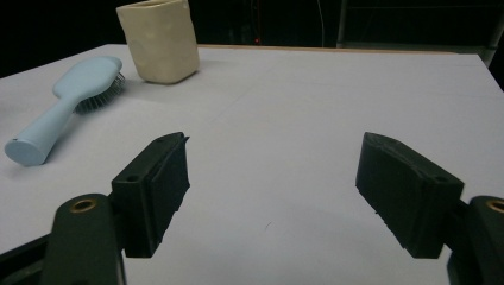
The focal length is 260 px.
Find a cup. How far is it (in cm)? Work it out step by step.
Pixel: (159, 39)
Edge pixels: (129, 48), (194, 34)
Size in pixels = sqrt((194 - 129)**2 + (48 - 34)**2) = 66 px
True size ~ 9.5 cm
Distance = focal length * true size / size in pixels = 260 * 9.5 / 66 = 37.4 cm
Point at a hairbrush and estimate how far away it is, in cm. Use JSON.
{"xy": [65, 107], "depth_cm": 28.2}
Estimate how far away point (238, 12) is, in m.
1.863
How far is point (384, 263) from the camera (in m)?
0.135
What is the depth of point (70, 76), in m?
0.335
